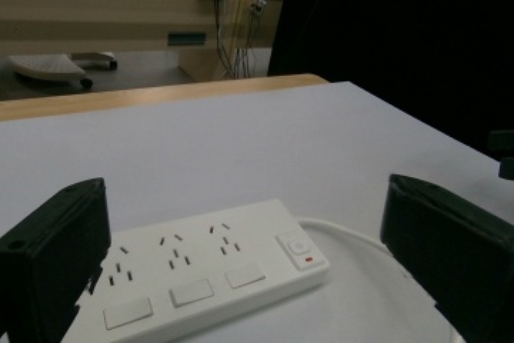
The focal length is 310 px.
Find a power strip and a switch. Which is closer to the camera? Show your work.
Power strip: at (199, 267), depth ≈ 23.6 cm
Switch: at (123, 313), depth ≈ 19.9 cm
Depths: 19.9 < 23.6
Closer to the camera: switch
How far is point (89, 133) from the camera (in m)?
0.40
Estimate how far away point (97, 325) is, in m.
0.19
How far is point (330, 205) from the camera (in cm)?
35.6
